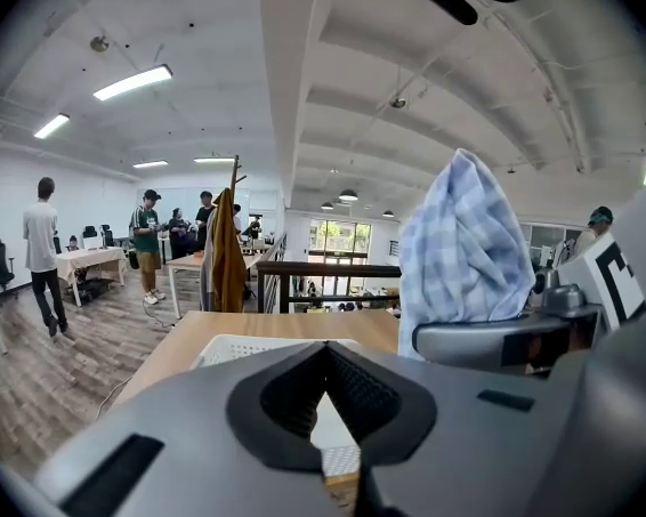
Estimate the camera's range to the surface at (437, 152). The surface at (437, 152) sits about 11.8 feet away.
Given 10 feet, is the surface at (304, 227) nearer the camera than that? No.
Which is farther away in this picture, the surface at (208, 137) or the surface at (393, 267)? The surface at (208, 137) is farther.
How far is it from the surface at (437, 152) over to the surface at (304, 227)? roughly 16.0 feet
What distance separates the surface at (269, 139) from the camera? The depth is 12.8 feet.
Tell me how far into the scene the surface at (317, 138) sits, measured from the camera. The depth is 12.4 feet.
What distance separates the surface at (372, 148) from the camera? 13.2 feet or so.
